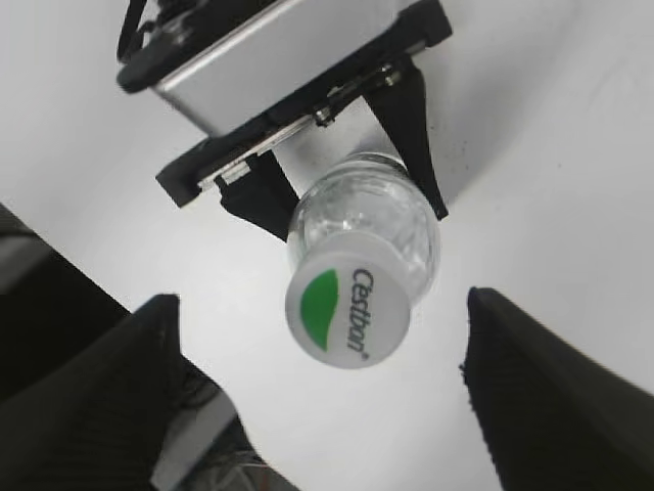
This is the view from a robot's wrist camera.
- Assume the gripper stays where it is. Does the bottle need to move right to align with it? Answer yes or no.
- no
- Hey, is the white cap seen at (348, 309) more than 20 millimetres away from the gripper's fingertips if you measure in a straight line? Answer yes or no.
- no
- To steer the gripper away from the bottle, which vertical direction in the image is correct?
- down
